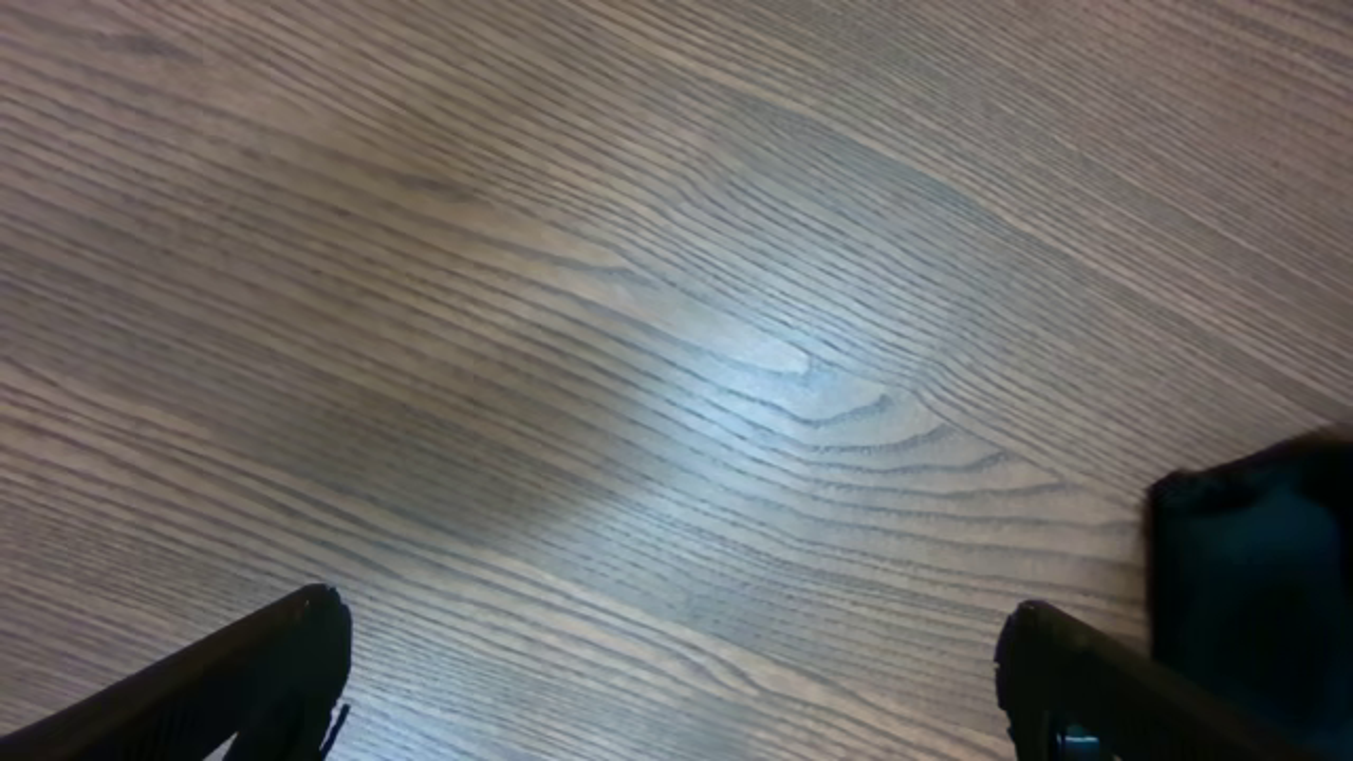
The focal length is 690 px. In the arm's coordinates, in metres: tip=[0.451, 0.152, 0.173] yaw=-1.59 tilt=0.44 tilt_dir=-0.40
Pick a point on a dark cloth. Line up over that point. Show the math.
Dark cloth: at (1248, 518)
Spot straight below the gripper: (597, 446)
Offset right in the picture ≈ 0.307 m
Offset up in the picture ≈ -0.038 m
Picture right, in the arm's axes = (cos(yaw), sin(yaw)) = (cos(-1.59), sin(-1.59)) = (-0.019, -1.000)
Picture up, in the arm's axes = (-sin(yaw), cos(yaw)) = (1.000, -0.019)
Move = offset right · picture right + offset up · picture up = 0.307 · (-0.019, -1.000) + (-0.038) · (1.000, -0.019) = (-0.044, -0.306) m
Target = tip + move = (0.451, 0.152) + (-0.044, -0.306) = (0.407, -0.154) m
Length of the move = √((-0.044)² + (-0.306)²) = 0.309 m
Lined up before moving (within 0.02 m)? 0.309 ≥ 0.02, so no
